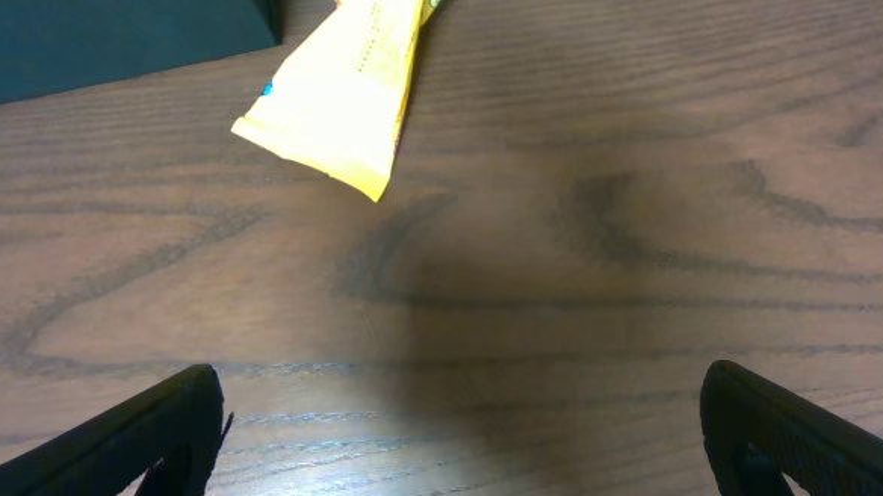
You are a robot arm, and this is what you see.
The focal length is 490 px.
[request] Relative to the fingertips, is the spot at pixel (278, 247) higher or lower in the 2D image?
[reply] The spot at pixel (278, 247) is higher in the 2D image.
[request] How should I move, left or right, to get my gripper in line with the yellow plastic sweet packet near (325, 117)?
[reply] The yellow plastic sweet packet near (325, 117)? left.
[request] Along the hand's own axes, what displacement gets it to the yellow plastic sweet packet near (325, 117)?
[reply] Shift 5.4 cm left, 2.6 cm up and 13.1 cm forward.
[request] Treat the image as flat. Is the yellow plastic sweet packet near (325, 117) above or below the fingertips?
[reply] The yellow plastic sweet packet near (325, 117) appears above the fingertips in the image.
